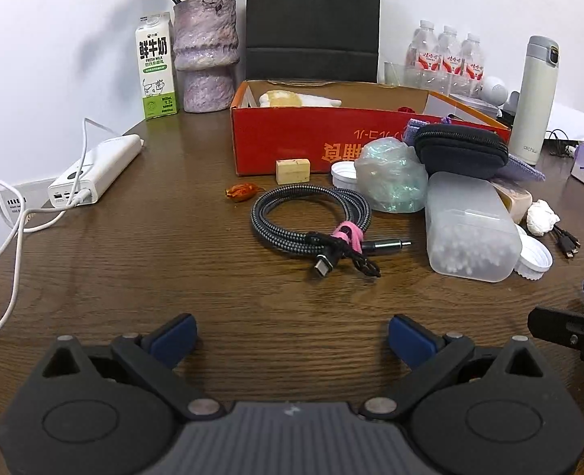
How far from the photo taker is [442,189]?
0.200 m

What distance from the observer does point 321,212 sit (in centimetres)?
24.4

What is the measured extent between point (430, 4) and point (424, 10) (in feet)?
0.082

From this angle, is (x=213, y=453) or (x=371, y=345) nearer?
(x=213, y=453)

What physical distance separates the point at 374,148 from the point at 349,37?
1.297 feet

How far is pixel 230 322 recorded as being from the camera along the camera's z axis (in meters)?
0.158

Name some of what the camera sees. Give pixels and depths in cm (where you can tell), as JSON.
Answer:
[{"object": "milk carton", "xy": [156, 66], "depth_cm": 49.5}, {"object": "white power bank", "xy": [97, 167], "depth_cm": 27.4}, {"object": "translucent cotton-swab box", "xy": [470, 227], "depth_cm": 16.0}, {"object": "black zip pouch", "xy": [462, 146], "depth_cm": 16.9}, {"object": "red cardboard box", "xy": [296, 134], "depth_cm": 27.0}, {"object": "coiled braided cable", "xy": [307, 219]}]

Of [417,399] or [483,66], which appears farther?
[483,66]

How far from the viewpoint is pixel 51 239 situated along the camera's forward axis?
0.220 m

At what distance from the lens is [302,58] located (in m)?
0.495

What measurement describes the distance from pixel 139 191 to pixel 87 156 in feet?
0.370

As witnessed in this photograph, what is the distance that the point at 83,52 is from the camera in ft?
1.717

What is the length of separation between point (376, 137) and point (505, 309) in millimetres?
193

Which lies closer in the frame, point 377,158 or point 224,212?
point 377,158

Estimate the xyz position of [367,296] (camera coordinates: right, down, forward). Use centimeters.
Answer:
(4.5, 3.5, 17.2)

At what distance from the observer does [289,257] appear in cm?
19.9

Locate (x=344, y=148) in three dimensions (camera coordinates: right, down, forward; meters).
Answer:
(0.051, -0.086, 0.281)

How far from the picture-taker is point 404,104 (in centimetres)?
46.3
